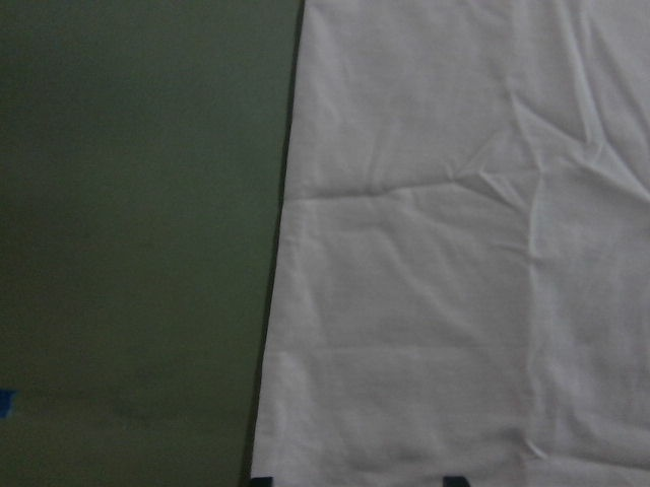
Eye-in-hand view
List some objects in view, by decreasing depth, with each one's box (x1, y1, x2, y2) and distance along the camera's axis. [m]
white cloth: [253, 0, 650, 487], 0.198 m
blue tape: [0, 390, 17, 418], 0.171 m

